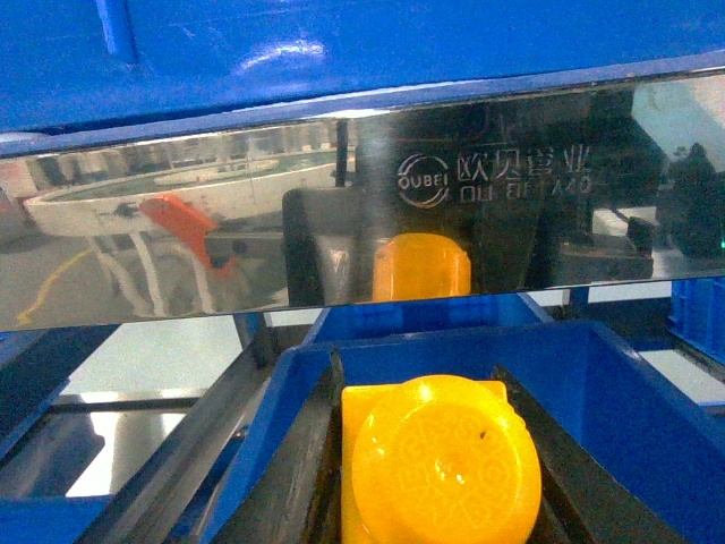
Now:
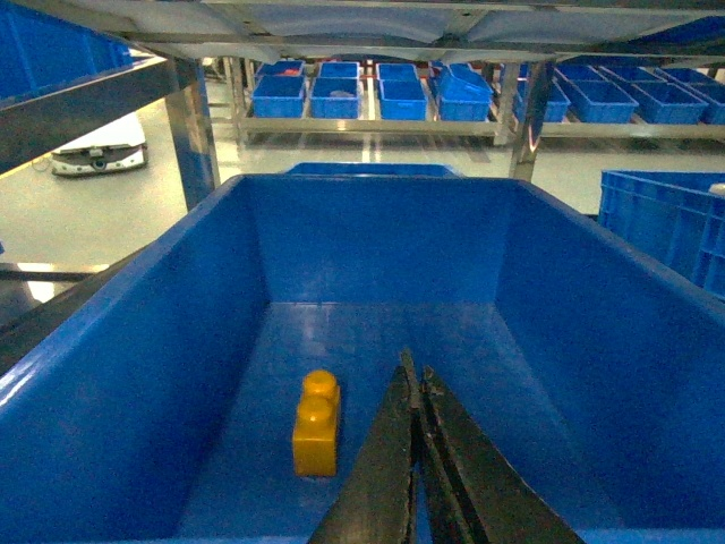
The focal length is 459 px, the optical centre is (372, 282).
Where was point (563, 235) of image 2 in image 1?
[665, 430]
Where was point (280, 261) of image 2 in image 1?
hidden
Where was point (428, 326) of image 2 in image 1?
hidden
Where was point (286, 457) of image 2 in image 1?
out of view
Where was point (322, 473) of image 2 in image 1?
out of view
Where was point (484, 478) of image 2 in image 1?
on the gripper
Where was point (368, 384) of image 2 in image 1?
out of view
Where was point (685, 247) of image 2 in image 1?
out of view
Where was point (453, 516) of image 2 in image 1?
on the gripper
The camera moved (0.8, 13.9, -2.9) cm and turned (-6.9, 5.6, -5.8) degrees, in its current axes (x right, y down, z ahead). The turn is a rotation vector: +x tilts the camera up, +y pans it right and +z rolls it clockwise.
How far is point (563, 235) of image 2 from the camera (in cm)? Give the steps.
Same point in image 1: (665, 430)
Lens distortion: small
Without the rotation = (665, 430) rotated by (6.9, -5.6, 5.8) degrees = (585, 389)
Shift in y = 389 - 235 = 154 px
Pixels from centre = 389 - 282 = 107 px
Depth = (focal length * move down - pixels from centre * move ahead) / shift = (459 * 13.9 - 107 * (-2.9)) / 154 = (6380.1 - (-310.3)) / 154 = 6690.4 / 154 = 43.4 cm
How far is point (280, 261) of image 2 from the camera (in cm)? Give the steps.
Same point in image 1: hidden, so can't triangulate
Estimated depth ~ 58.6 cm
